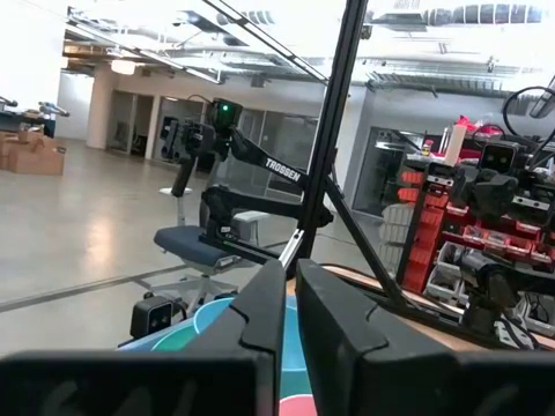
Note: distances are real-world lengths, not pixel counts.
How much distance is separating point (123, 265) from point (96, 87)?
152.61 inches

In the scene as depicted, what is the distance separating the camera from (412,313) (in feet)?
2.380

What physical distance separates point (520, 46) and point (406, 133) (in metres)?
1.476

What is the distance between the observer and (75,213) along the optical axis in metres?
3.981

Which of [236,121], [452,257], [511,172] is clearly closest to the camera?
[511,172]

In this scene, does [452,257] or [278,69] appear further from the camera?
[278,69]

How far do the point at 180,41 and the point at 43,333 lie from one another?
14.286 feet

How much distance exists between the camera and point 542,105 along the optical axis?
4.425 meters

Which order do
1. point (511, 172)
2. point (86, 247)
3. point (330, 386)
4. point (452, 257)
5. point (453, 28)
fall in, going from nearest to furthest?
point (330, 386)
point (511, 172)
point (452, 257)
point (86, 247)
point (453, 28)

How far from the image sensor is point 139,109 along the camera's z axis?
18.050 ft

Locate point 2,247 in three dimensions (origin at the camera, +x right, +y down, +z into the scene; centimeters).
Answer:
(-209.7, 30.5, 269.0)

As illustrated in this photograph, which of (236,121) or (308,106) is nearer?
(236,121)

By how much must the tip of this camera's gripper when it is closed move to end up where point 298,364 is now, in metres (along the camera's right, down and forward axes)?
(0.020, 0.152, 0.300)

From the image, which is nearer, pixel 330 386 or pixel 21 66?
pixel 330 386

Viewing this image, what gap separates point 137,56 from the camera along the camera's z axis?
525.1cm

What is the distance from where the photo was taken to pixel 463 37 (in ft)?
13.081

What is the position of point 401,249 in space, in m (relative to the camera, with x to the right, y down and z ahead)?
(0.888, 0.296, 2.759)

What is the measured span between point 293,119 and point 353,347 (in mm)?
5091

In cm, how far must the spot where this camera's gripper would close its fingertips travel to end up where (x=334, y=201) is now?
69.5

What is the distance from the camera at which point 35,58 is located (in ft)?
16.540

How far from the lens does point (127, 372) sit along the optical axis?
0.111ft

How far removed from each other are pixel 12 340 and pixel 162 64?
4.406 metres

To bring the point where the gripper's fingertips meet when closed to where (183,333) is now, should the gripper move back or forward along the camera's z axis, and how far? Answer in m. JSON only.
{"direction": "forward", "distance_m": 0.322}

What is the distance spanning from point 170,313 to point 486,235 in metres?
2.130

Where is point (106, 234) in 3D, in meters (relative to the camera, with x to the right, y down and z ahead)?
(-1.665, 0.254, 3.528)

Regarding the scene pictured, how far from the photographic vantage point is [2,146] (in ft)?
16.341

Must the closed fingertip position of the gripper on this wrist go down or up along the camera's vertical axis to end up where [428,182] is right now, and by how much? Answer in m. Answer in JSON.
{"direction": "up", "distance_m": 0.192}
